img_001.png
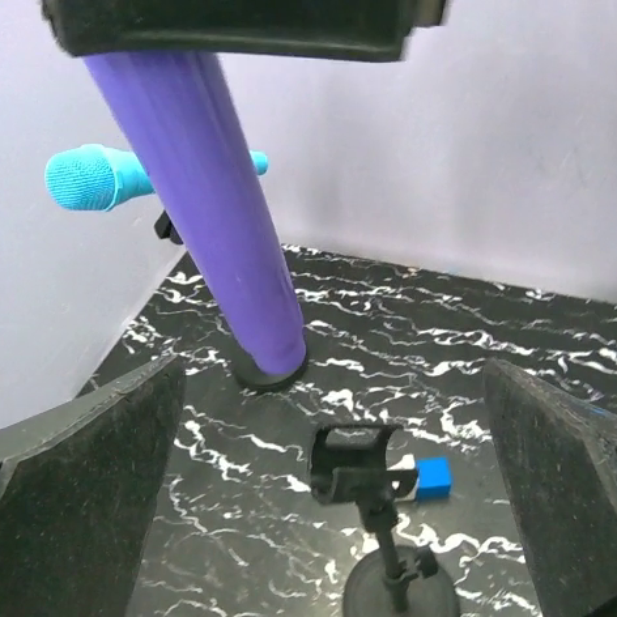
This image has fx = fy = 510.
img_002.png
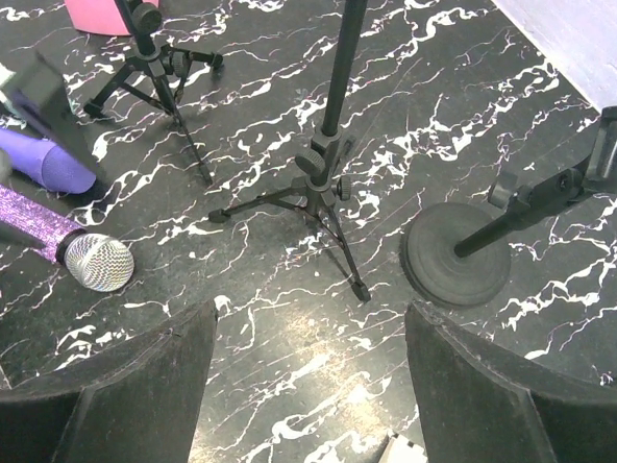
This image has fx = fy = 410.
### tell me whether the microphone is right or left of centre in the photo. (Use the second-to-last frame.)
left

